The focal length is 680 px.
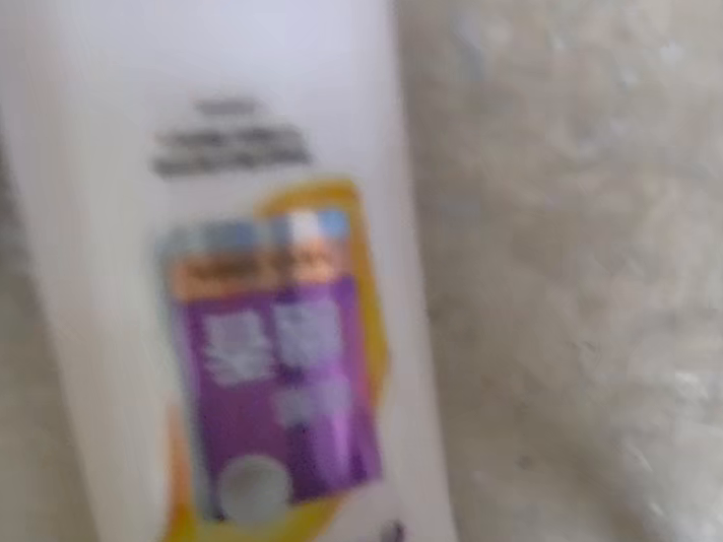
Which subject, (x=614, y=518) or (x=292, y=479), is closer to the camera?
(x=292, y=479)

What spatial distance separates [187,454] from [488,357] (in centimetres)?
4.4

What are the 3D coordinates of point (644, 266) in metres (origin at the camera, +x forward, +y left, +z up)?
(0.094, -0.041, 0.001)

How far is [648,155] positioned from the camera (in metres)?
0.093

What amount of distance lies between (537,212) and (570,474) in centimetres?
3.6

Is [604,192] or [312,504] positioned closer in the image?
[312,504]

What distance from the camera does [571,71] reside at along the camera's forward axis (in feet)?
0.302

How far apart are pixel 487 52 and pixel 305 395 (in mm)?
50

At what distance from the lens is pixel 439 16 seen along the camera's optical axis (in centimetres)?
9.1

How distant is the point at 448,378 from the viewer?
0.094m

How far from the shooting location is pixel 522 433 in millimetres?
95

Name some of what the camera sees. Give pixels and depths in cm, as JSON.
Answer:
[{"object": "gold-capped white bottle", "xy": [222, 285], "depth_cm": 6.7}]

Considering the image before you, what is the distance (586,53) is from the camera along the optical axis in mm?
92

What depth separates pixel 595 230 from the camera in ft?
0.307

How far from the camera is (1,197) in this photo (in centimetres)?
9.1

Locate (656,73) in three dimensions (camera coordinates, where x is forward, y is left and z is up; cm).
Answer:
(9.2, -4.1, 2.5)

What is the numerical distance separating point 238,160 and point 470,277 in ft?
0.125

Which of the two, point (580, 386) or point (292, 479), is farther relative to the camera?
point (580, 386)
